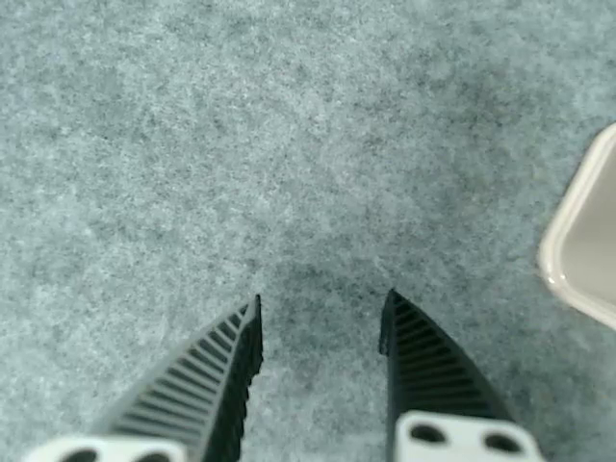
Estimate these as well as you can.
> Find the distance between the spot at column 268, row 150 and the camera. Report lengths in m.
0.125 m
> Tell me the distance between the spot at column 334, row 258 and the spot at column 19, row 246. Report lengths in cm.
8.7 cm
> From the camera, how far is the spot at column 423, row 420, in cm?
7.6 cm
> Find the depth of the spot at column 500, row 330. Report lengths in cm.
13.0 cm
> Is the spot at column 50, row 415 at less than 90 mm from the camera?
No
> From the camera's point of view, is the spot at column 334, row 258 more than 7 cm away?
Yes
